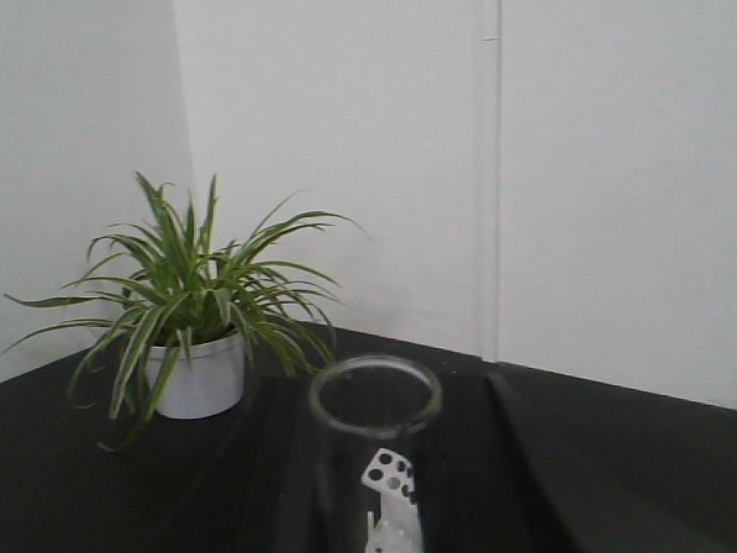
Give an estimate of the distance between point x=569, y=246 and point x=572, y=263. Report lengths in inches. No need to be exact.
1 inch
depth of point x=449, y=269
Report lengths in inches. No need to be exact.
45 inches
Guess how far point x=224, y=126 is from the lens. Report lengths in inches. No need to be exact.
51 inches
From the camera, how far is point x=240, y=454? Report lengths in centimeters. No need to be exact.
9 centimeters
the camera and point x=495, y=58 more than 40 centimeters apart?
Yes
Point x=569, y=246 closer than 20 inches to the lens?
No
